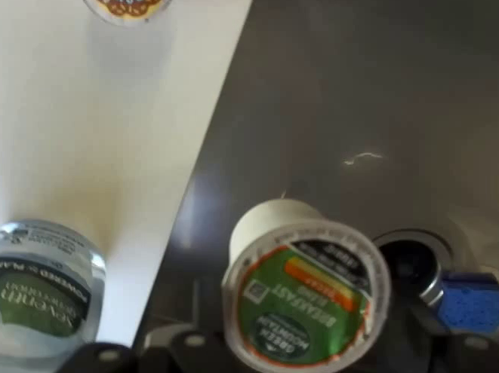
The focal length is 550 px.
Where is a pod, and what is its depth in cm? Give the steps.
Location: (297, 307)
Edges: (223, 277), (388, 308)
Apparent span = √((388 − 223)² + (308 − 277)²) = 168 px
Physical span ≈ 4.9 cm
Depth = focal length × physical span / apparent span = 550 × 4.9 / 168 = 16.0 cm
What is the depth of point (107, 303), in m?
0.42
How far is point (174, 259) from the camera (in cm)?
58.9
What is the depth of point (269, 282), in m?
0.16
